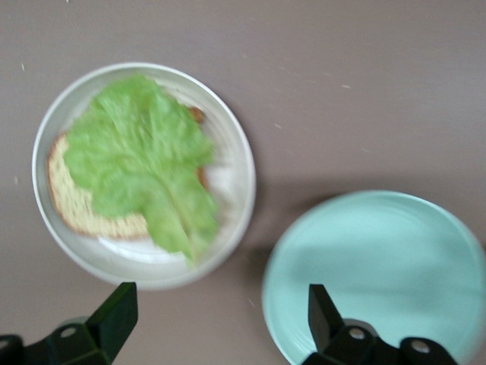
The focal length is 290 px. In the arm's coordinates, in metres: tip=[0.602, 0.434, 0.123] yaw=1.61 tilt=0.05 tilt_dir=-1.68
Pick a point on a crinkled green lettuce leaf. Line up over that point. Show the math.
Crinkled green lettuce leaf: pixel (137, 150)
Where the gripper would land: (237, 238)
Offset right in the picture ≈ -0.081 m
Offset up in the picture ≈ 0.080 m
Picture right, in the arm's axes = (cos(yaw), sin(yaw)) = (cos(1.61), sin(1.61)) = (-0.039, 0.999)
Picture up, in the arm's axes = (-sin(yaw), cos(yaw)) = (-0.999, -0.039)
Move = offset right · picture right + offset up · picture up = -0.081 · (-0.039, 0.999) + 0.080 · (-0.999, -0.039) = (-0.077, -0.084) m
Goal = tip + move = (0.602, 0.434) + (-0.077, -0.084) = (0.525, 0.350) m
Distance to move = √((-0.077)² + (-0.084)²) = 0.114 m
Lined up before moving (within 0.02 m)? 0.114 ≥ 0.02, so no
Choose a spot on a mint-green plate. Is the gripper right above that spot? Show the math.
Mint-green plate: pixel (399, 264)
Where the gripper would land: (237, 238)
Offset right in the picture ≈ 0.154 m
Offset up in the picture ≈ -0.033 m
Picture right, in the arm's axes = (cos(yaw), sin(yaw)) = (cos(1.61), sin(1.61)) = (-0.039, 0.999)
Picture up, in the arm's axes = (-sin(yaw), cos(yaw)) = (-0.999, -0.039)
Move = offset right · picture right + offset up · picture up = 0.154 · (-0.039, 0.999) + (-0.033) · (-0.999, -0.039) = (0.027, 0.155) m
Goal = tip + move = (0.602, 0.434) + (0.027, 0.155) = (0.629, 0.589) m
Distance to move = √(0.027² + 0.155²) = 0.157 m
Lined up (within 0.02 m)? 0.157 ≥ 0.02, so no
